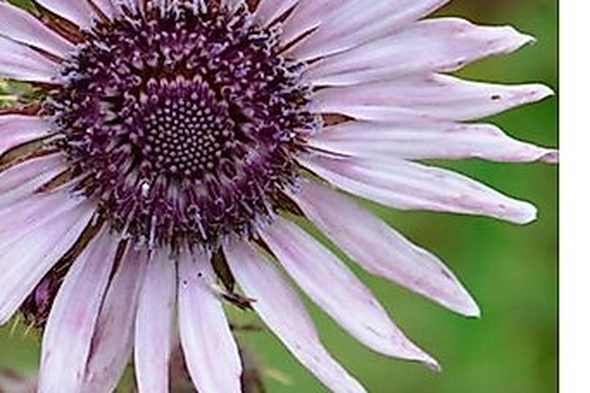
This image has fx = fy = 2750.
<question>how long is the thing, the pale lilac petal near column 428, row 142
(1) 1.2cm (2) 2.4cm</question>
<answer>2</answer>
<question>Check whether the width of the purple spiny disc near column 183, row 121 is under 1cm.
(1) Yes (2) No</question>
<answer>2</answer>
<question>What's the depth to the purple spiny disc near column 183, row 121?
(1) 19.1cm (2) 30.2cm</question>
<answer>2</answer>
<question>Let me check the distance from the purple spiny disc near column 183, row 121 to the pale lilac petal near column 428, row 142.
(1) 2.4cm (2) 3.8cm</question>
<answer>2</answer>
